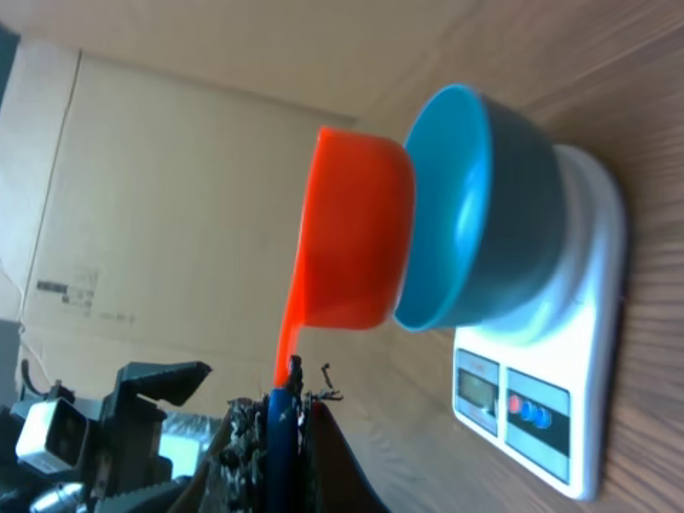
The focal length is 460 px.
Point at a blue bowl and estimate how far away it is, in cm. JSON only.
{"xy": [490, 198], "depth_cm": 23.6}
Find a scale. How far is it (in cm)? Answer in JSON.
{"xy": [532, 356], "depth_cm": 30.6}
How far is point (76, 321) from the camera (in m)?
1.09
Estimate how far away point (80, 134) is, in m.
1.07
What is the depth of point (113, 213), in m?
1.08
